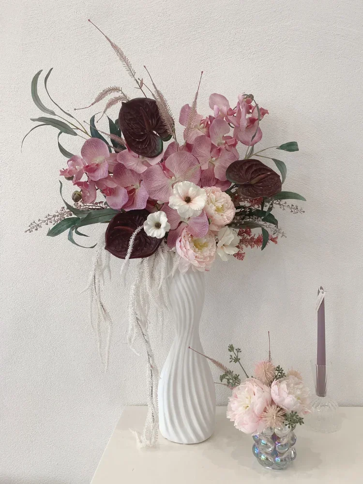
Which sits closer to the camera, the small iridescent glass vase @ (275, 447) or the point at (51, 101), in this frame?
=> small iridescent glass vase @ (275, 447)
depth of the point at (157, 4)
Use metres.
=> 1.56
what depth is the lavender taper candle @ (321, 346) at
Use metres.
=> 1.42
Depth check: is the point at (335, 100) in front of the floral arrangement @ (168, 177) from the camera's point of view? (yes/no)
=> No
